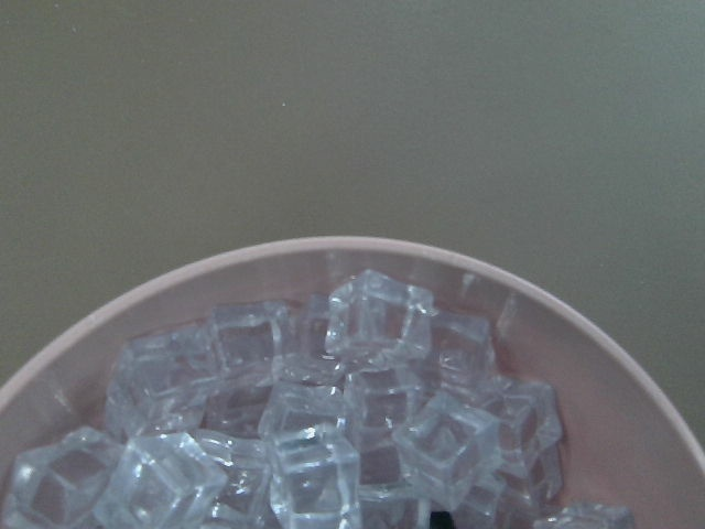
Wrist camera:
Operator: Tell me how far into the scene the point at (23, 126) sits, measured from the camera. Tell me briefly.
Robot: Roughly 22.1 cm from the viewpoint.
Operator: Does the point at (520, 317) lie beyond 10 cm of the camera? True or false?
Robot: true
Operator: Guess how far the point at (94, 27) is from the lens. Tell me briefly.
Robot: It's about 23.4 cm away.
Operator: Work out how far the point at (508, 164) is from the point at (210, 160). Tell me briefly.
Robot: That's roughly 13.8 cm.
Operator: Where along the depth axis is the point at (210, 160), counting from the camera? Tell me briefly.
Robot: 22.8 cm, roughly.
